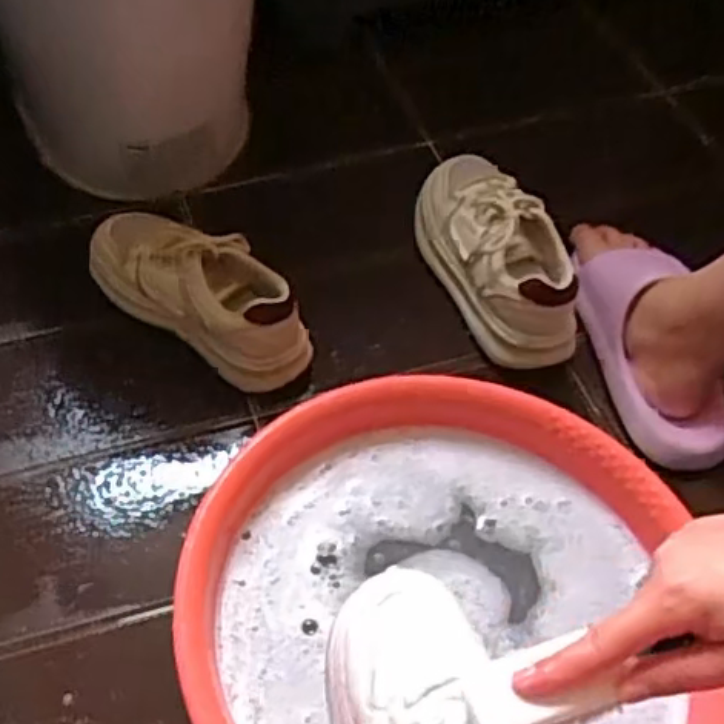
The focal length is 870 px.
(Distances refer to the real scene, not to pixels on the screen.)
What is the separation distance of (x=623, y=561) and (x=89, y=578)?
41.0 cm

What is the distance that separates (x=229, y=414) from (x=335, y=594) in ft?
0.80

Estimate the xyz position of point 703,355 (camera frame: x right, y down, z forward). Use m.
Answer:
(0.280, -0.005, 0.786)

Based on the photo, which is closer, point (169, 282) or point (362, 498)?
point (362, 498)

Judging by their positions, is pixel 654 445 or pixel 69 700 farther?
pixel 654 445

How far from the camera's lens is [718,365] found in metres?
0.79

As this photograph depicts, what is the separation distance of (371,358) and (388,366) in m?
0.02

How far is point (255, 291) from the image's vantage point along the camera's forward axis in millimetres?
831

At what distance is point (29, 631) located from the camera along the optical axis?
2.183 feet

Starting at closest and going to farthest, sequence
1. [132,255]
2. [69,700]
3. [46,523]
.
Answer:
[69,700]
[46,523]
[132,255]

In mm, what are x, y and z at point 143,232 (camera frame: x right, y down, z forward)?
(-211, -124, 814)

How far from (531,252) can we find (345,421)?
0.29 m

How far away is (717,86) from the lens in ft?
3.56

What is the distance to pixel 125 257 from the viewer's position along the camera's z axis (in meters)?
0.82

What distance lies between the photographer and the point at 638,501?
2.193 feet

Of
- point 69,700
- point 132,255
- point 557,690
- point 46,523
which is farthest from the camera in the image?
point 132,255

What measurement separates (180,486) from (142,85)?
372mm

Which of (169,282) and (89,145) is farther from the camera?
(89,145)

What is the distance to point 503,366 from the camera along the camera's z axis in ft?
2.82

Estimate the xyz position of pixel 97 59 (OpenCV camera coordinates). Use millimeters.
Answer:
(-243, -277, 770)

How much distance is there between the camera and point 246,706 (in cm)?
57.6

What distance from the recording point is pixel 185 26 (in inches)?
28.48

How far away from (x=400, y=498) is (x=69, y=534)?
0.28 meters
